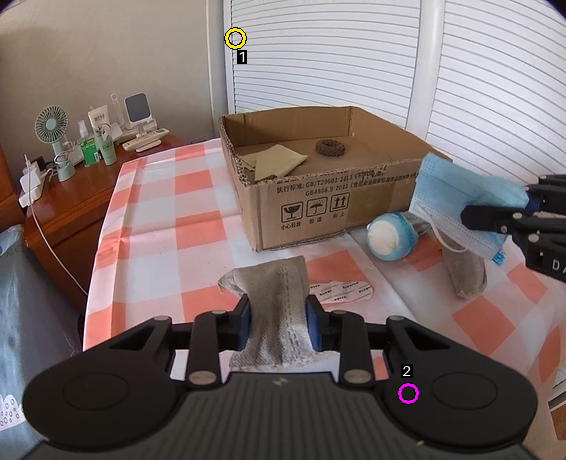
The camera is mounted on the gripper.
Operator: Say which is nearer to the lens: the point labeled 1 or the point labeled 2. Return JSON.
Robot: {"answer": "point labeled 2"}
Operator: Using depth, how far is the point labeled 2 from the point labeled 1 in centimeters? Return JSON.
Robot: {"answer_cm": 106.3}
